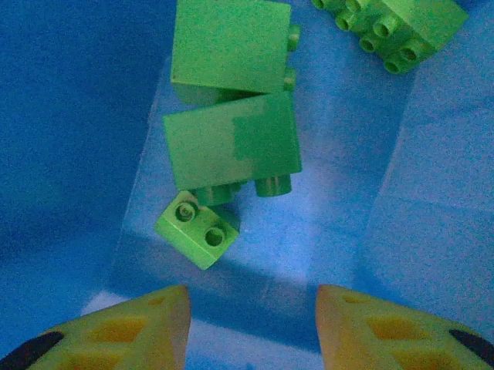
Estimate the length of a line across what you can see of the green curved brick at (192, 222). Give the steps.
Actual size ≈ 3.1 cm
Endpoints: (169, 203), (226, 249)
Size in the image = √((226 - 169)² + (249 - 203)²) = 73 px
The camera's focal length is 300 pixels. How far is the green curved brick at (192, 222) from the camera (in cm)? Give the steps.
Depth = focal length × actual size / size in the image = 300 × 3.1 / 73 = 12.7 cm
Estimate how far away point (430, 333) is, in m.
0.062
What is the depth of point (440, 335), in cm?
6.1
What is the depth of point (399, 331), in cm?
7.1
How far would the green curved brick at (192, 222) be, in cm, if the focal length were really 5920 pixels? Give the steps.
Depth = focal length × actual size / size in the image = 5920 × 3.1 / 73 = 251.4 cm
